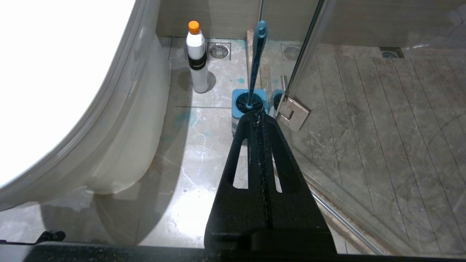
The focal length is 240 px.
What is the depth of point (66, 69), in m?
0.337
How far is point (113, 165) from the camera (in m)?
0.492
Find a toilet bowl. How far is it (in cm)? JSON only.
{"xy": [85, 63], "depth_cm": 34.1}
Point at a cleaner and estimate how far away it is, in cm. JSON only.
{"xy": [194, 38], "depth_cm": 66.0}
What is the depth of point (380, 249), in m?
0.559
